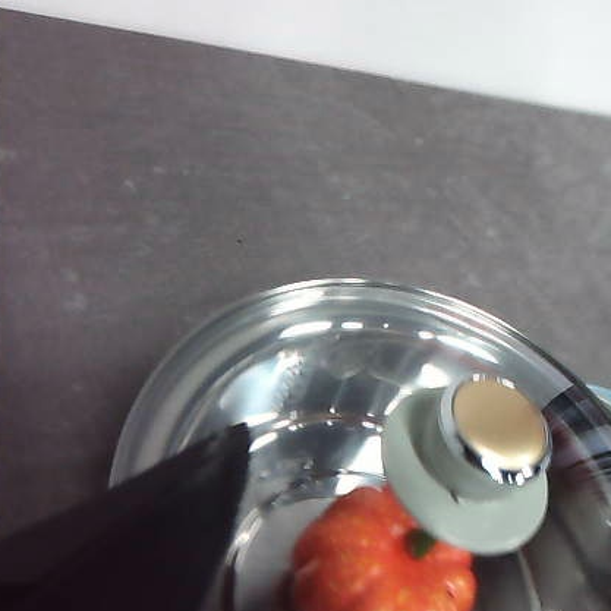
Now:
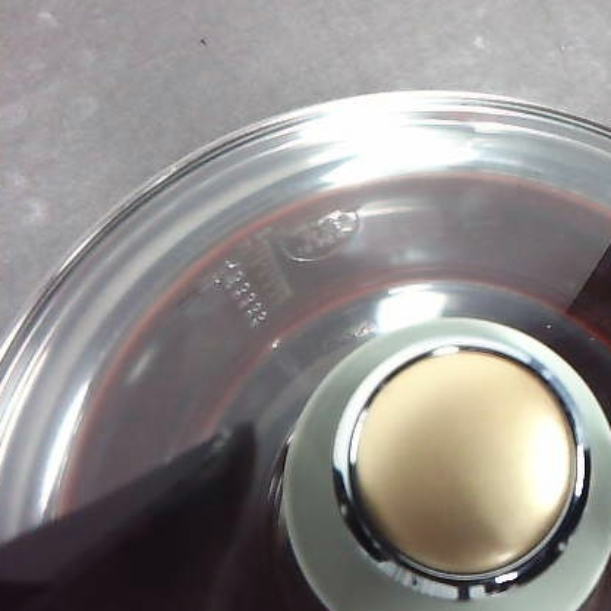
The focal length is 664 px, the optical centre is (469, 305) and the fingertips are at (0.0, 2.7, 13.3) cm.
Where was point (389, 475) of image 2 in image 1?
[469, 418]
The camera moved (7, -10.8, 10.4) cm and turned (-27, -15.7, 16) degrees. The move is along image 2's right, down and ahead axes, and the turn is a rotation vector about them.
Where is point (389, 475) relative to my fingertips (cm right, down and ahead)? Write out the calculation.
In image 1: (469, 418)
Lens distortion: small
With the camera's turn undone = (469, 418) rotated by (27, 15.7, -16) degrees = (648, 65)
Disparity in y = 65 − 475 = -410 px
Pixels from centre = 65 − 305 = -240 px
Depth = (focal length × move down − pixels from centre × move ahead) / disparity = (664 × (-10.8) − (-240) × 10.4) / (-410) = (-7171.2 − (-2496)) / (-410) = -4675.2 / (-410) = 11.4 cm
Right of the camera = (x − centre x) × depth / focal length = (389 − 469) × 11.4 / 664 = -1.4 cm
Down from the camera = (y − centre y) × depth / focal length = (475 − 305) × 11.4 / 664 = 2.9 cm
From the fingertips = (right, down, depth) − fingertips = (-1.4, 2.9, 11.4) − (0.0, 2.7, 13.3) = (-1.4, 0.2, -1.9) cm
Between the fingers? yes
